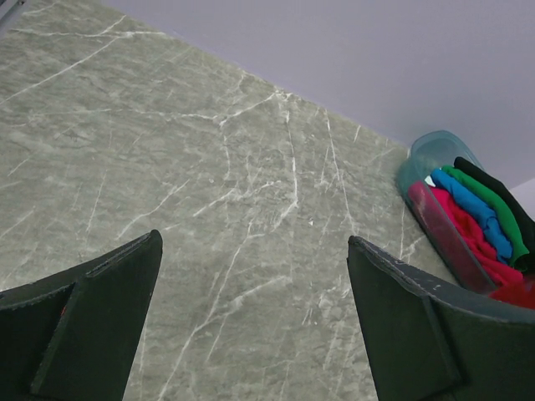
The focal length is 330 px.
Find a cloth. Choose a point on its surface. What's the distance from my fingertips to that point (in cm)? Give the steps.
Where the fingertips would meet: pixel (253, 241), depth ~ 14.9 cm
Cloth: pixel (471, 204), depth ~ 60.0 cm
Ahead = object depth - fingertip depth = 60.0 - 14.9 = 45.1 cm
Right of the fingertips ~ 38.5 cm
Down from the fingertips ~ -1.5 cm
Straight-line distance = sqrt(ahead**2 + right**2 + down**2) = sqrt(45.1**2 + 38.5**2 + (-1.5)**2) = 59.3 cm
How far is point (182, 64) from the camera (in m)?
0.572
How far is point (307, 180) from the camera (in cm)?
58.3
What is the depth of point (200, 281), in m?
0.417
